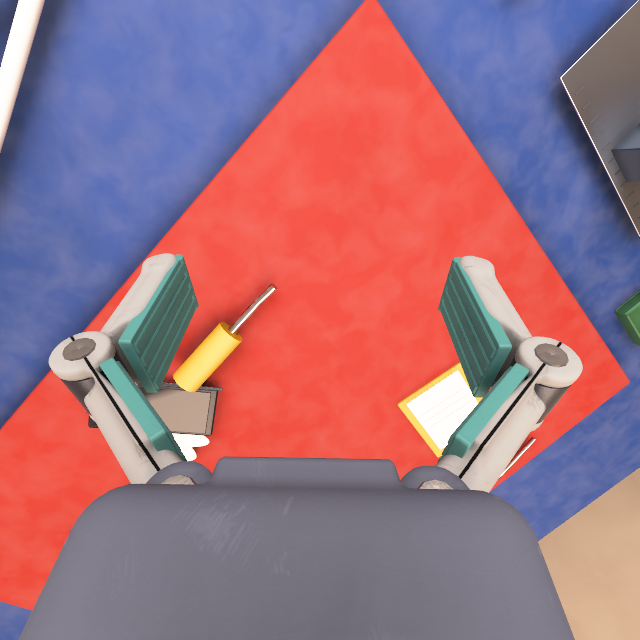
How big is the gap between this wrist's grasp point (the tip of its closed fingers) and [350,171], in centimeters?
32.2

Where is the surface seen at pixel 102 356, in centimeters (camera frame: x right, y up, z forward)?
(-5.6, -0.9, 9.1)

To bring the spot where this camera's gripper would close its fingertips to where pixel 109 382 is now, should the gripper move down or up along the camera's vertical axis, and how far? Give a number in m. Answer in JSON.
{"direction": "down", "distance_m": 0.030}

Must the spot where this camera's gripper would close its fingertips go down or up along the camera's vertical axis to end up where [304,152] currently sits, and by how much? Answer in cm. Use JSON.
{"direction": "up", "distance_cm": 17.3}

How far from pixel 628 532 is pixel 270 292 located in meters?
2.236

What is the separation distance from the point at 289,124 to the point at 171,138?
5.22 inches

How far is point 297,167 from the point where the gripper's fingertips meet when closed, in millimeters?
311

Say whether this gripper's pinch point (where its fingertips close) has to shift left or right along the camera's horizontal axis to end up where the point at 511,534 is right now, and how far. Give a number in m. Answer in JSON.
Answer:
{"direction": "right", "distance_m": 0.028}

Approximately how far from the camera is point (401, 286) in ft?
1.579

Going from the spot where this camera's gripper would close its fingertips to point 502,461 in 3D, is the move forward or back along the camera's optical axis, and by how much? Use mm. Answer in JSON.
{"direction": "back", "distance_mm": 56}

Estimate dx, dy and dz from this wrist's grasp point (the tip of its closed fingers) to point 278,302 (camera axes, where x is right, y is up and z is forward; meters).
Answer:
(-0.053, 0.008, 0.326)

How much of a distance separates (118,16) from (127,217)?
0.192 metres

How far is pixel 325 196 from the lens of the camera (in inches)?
16.52

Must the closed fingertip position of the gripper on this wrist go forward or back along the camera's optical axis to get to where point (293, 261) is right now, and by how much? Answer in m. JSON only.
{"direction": "forward", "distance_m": 0.308}

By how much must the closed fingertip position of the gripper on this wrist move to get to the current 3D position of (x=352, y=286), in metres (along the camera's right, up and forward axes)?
(0.044, 0.030, 0.334)

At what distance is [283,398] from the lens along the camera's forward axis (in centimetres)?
52.1

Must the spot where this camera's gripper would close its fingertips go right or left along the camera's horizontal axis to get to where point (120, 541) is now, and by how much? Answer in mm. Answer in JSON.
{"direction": "left", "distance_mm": 27}

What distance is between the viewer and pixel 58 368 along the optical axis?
0.088 metres

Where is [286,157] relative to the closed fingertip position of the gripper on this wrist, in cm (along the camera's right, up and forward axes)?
(-3.7, 16.7, 26.1)

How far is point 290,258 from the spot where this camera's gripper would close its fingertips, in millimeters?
314
